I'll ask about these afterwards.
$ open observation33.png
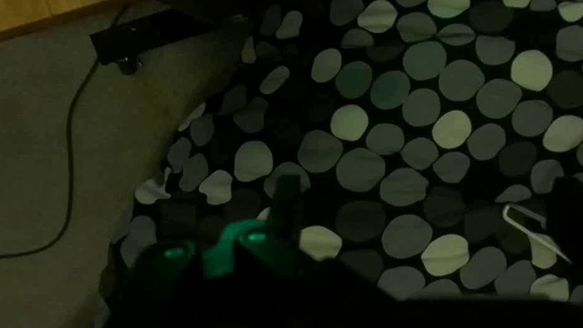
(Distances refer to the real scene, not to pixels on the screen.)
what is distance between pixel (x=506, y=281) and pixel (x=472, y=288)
4.3 centimeters
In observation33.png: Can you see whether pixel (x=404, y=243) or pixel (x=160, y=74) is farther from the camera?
Pixel (x=160, y=74)
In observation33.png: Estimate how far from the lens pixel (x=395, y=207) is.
49.0 centimeters
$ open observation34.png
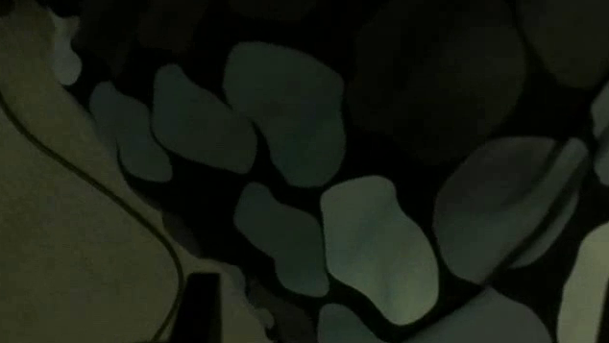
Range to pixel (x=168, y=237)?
124.5 centimeters
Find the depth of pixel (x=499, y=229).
32.5 centimeters
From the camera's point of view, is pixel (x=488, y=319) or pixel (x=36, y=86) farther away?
Pixel (x=36, y=86)
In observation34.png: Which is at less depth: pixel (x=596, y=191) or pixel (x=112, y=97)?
Pixel (x=596, y=191)
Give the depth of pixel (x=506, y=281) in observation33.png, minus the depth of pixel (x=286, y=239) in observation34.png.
12.2 centimeters
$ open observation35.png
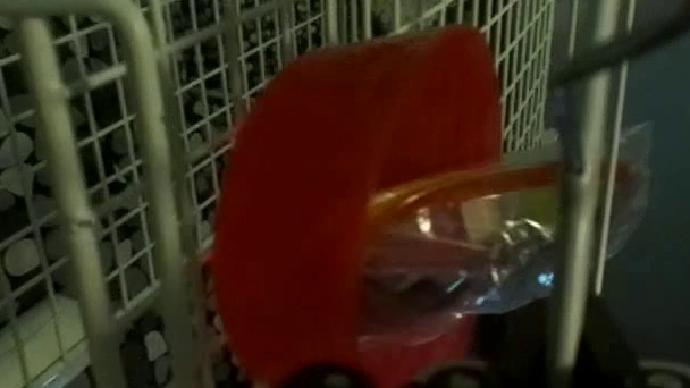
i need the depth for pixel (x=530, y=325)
15.0 centimeters
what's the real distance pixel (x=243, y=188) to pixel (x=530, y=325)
8.4 centimeters
